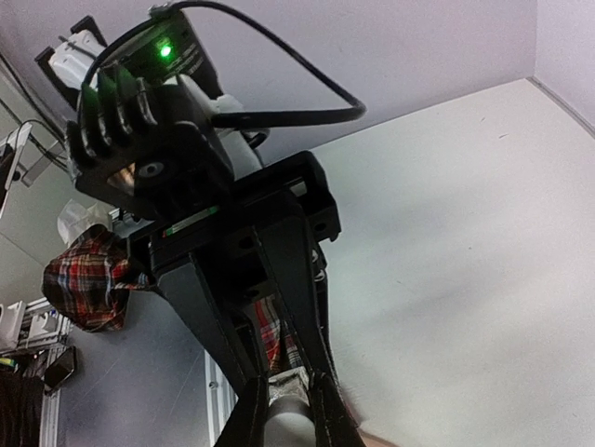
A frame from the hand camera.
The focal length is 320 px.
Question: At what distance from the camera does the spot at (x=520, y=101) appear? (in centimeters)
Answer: The distance from the camera to the spot at (x=520, y=101) is 53.4 cm.

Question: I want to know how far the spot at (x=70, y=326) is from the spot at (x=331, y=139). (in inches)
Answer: The real-world distance between the spot at (x=70, y=326) and the spot at (x=331, y=139) is approximately 29.8 in.

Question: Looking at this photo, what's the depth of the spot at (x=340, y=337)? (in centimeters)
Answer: The camera is separated from the spot at (x=340, y=337) by 41.3 cm.

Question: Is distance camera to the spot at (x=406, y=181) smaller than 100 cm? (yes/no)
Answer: Yes.

